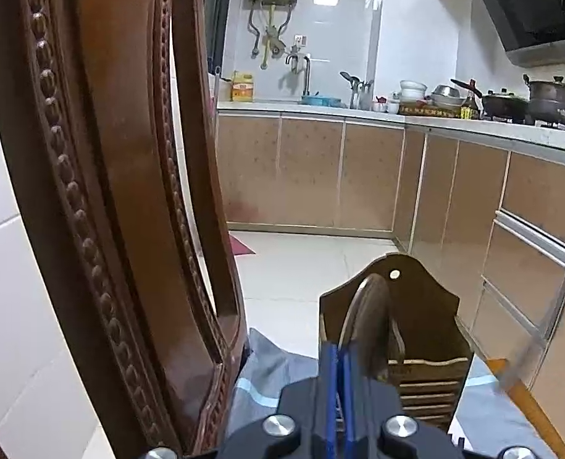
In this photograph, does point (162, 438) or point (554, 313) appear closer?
point (162, 438)

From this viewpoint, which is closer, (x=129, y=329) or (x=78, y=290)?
(x=78, y=290)

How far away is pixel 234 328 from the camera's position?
0.411 metres

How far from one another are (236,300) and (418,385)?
0.227 m

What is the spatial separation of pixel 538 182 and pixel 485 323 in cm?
50.2

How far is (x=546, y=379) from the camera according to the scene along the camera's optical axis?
28.59 inches

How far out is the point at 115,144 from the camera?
0.667ft

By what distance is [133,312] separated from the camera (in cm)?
20.6

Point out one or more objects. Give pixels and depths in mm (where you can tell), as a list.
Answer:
- spoon (368, 320): 125 mm
- wooden utensil holder (424, 351)

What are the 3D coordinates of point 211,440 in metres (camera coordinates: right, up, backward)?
(-0.064, -0.170, -0.273)

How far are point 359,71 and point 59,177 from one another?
2624mm

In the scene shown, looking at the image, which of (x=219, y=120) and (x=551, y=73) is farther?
(x=219, y=120)

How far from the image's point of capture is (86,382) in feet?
0.563

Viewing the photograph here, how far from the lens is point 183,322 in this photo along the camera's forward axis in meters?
0.277

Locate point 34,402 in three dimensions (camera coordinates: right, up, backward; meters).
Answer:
(-0.508, -0.322, -0.575)

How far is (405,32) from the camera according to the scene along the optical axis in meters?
2.117

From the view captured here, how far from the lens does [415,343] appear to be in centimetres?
35.9

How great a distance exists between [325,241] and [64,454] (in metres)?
1.838
